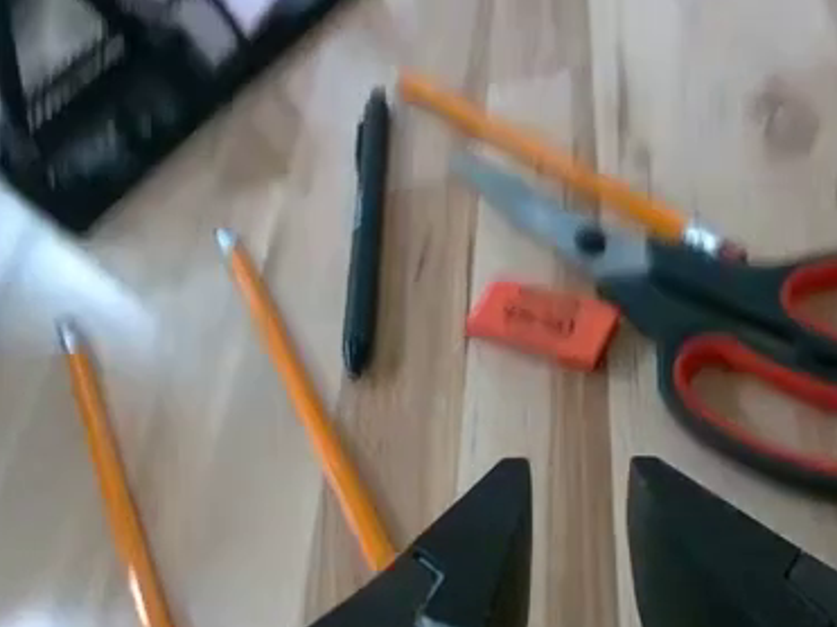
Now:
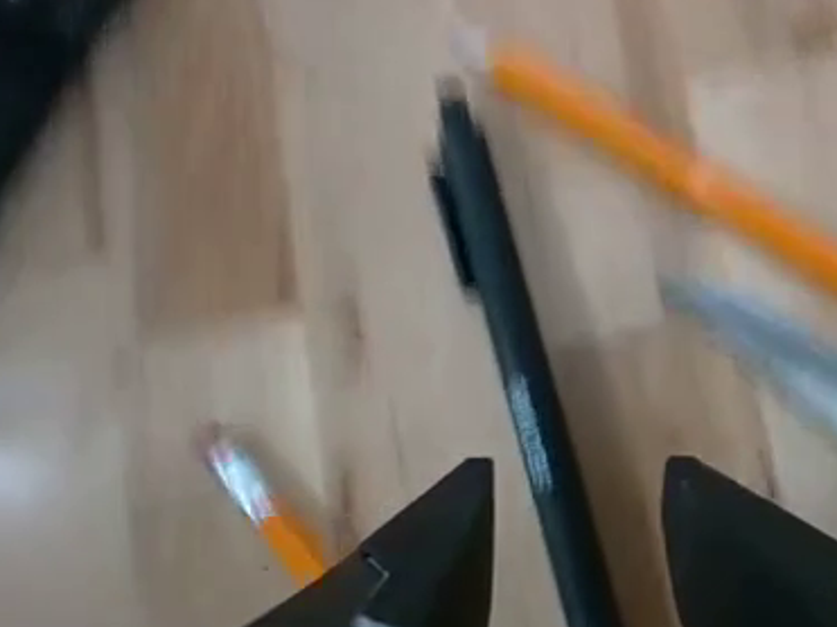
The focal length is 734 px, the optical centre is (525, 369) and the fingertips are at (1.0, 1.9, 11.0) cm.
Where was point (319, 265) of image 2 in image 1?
[300, 164]
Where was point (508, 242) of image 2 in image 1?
[384, 149]
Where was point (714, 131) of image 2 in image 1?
[495, 104]
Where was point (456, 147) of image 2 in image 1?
[372, 111]
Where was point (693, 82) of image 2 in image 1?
[492, 85]
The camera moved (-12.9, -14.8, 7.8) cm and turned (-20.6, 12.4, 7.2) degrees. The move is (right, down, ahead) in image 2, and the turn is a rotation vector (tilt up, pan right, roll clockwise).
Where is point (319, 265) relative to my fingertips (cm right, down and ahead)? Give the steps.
Same point in image 1: (300, 164)
Lens distortion: small
Corrected for the turn = (300, 164) rotated by (20.6, -12.4, -7.2) degrees = (-12, -161)
Disparity in y = -161 − 265 = -426 px
Pixels from centre = -161 − 369 = -530 px
Depth = (focal length × move down − pixels from centre × move ahead) / disparity = (734 × (-14.8) − (-530) × 7.8) / (-426) = (-10863.2 − (-4134)) / (-426) = -6729.2 / (-426) = 15.8 cm
Right of the camera = (x − centre x) × depth / focal length = (319 − 525) × 15.8 / 734 = -4.4 cm
Down from the camera = (y − centre y) × depth / focal length = (265 − 369) × 15.8 / 734 = -2.2 cm
From the fingertips = (right, down, depth) − fingertips = (-4.4, -2.2, 15.8) − (1.0, 1.9, 11.0) = (-5.4, -4.1, 4.8) cm
If I closed now, would that point be between the fingertips? no
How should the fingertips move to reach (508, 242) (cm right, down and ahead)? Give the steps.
Same point in image 1: (384, 149)
Lens distortion: small
Corrected for the turn = (384, 149) rotated by (20.6, -12.4, -7.2) degrees = (102, -187)
Disparity in y = -187 − 242 = -429 px
Pixels from centre = -187 − 369 = -556 px
Depth = (focal length × move down − pixels from centre × move ahead) / disparity = (734 × (-14.8) − (-556) × 7.8) / (-429) = (-10863.2 − (-4336.8)) / (-429) = -6526.4 / (-429) = 15.2 cm
Right of the camera = (x − centre x) × depth / focal length = (508 − 525) × 15.2 / 734 = -0.4 cm
Down from the camera = (y − centre y) × depth / focal length = (242 − 369) × 15.2 / 734 = -2.6 cm
From the fingertips = (right, down, depth) − fingertips = (-0.4, -2.6, 15.2) − (1.0, 1.9, 11.0) = (-1.4, -4.5, 4.2) cm
If I closed now, would that point be between the fingertips? no
